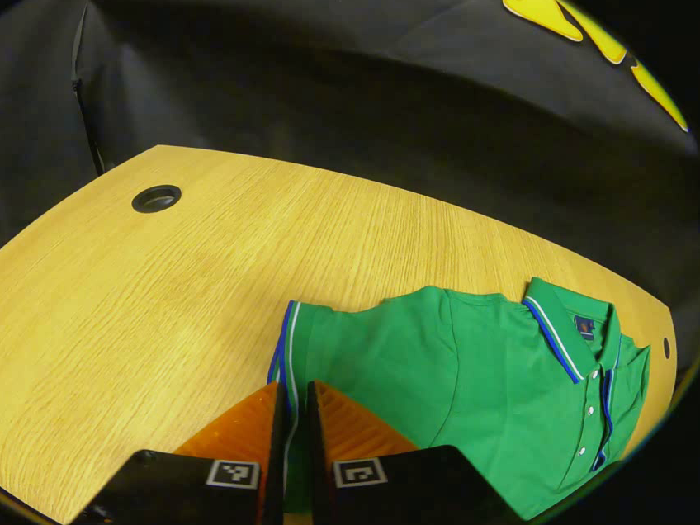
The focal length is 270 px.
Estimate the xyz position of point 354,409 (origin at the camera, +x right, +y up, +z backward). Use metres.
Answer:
(0.005, -0.075, -0.103)

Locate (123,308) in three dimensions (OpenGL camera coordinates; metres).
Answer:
(-0.155, -0.036, -0.131)

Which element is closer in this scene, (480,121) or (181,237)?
(181,237)

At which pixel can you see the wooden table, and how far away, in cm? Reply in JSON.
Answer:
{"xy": [145, 299], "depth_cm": 14.1}

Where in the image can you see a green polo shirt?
(475,374)

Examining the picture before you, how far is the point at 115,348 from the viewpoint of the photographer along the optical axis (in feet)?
0.359

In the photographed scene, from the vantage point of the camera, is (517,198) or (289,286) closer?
(289,286)

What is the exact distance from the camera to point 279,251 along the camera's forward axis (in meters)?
0.198

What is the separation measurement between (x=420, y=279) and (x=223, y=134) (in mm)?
356

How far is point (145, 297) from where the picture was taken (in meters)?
0.142

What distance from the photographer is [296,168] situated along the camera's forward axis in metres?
0.305

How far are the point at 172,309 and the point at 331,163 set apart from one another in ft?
0.922

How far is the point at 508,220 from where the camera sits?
319 millimetres

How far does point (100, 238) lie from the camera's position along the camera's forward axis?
16.6cm

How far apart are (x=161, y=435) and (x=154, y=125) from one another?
0.512 metres

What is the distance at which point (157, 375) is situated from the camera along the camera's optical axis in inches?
4.32

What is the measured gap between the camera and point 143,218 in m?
0.196

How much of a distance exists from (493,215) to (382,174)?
0.164m

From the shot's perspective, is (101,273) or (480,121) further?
(480,121)
